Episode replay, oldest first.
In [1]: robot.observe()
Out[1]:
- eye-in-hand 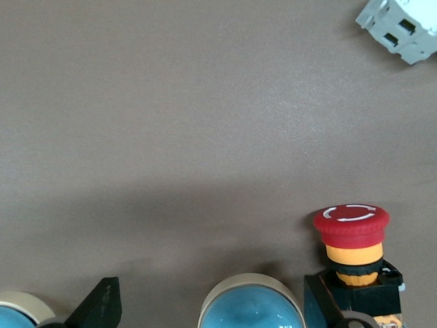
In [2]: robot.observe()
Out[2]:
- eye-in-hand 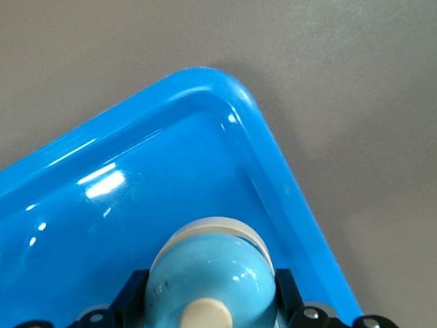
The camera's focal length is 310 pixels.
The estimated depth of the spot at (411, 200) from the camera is 21.7cm.
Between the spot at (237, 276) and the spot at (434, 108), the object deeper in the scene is the spot at (434, 108).
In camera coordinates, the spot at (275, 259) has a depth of 22.6cm.
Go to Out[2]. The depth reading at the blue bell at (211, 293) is 11.7cm.
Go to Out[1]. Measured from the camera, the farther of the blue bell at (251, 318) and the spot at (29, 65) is the spot at (29, 65).
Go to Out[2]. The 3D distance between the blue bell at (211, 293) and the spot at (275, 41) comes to 16.4cm.
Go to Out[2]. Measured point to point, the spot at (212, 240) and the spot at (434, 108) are 18.3cm apart.
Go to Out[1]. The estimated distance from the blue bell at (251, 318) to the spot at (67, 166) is 13.9cm.
